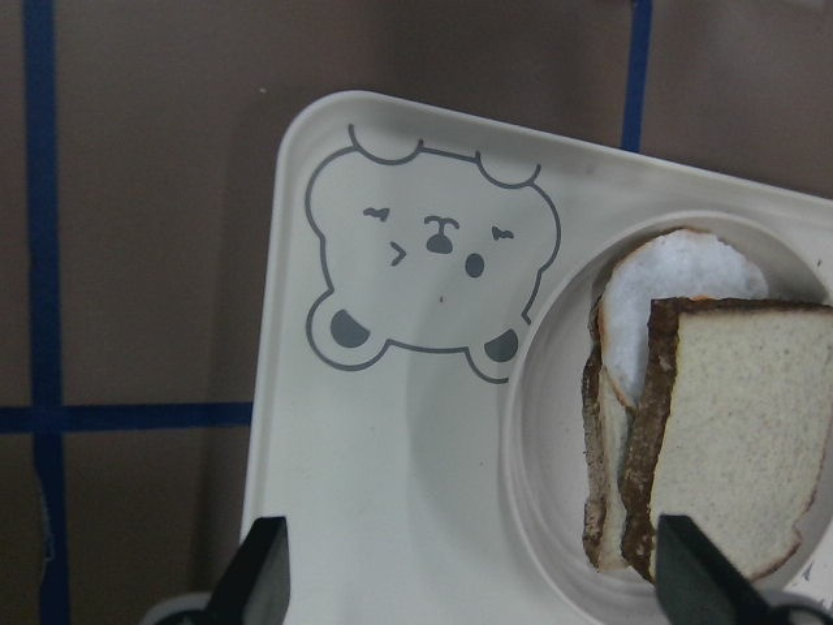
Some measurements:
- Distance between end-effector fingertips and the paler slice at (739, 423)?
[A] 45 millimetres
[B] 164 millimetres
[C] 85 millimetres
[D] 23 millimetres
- B
